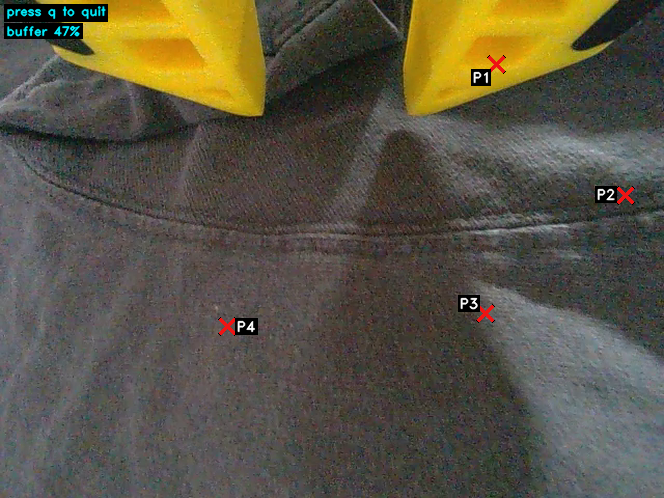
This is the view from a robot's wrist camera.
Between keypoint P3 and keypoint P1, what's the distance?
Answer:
4.4 cm
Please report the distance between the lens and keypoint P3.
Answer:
7.5 cm
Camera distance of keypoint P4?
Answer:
8.7 cm
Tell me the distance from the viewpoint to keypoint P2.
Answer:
7.5 cm
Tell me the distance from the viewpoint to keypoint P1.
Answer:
7.0 cm
